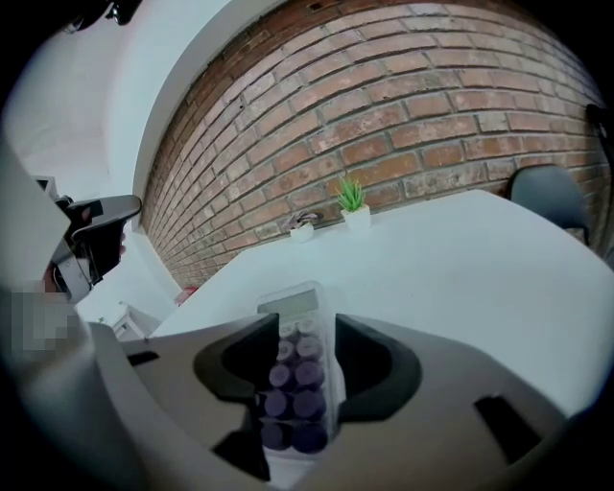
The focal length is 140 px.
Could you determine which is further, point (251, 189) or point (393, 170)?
point (251, 189)

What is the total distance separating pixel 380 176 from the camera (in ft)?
0.975

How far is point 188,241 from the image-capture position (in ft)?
2.471

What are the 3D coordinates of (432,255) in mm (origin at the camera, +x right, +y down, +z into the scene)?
(162, 16, 153)

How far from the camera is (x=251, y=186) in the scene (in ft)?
1.394

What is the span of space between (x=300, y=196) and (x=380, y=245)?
25.5 centimetres

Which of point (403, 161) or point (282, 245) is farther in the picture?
point (282, 245)

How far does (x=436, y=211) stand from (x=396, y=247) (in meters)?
0.143

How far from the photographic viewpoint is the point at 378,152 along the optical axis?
27.4 centimetres

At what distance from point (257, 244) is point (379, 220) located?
1.392 ft

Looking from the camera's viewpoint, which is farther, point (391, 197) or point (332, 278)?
point (391, 197)

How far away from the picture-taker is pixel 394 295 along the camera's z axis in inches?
5.37

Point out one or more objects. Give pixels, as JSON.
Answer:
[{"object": "calculator", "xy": [293, 369]}]

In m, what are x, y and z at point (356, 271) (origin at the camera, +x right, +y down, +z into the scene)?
(0.070, 0.040, 0.196)

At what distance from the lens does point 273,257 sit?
365 mm

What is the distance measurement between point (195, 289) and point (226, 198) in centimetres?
107.6

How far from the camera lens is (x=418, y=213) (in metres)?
0.253

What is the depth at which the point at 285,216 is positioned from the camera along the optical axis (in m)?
0.437
